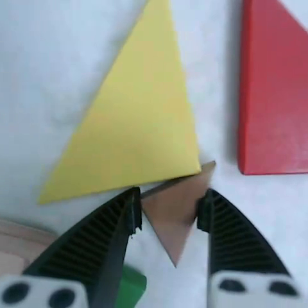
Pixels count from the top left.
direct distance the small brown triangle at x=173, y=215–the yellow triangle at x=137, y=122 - 42 millimetres.
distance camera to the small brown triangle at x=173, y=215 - 122 millimetres.
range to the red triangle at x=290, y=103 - 105 millimetres.
